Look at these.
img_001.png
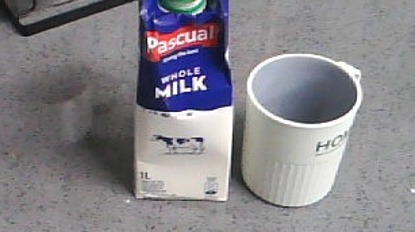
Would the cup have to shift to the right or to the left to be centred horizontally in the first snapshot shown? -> left
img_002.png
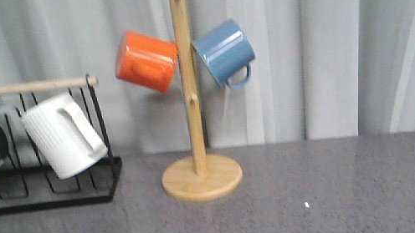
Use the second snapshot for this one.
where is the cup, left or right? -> left
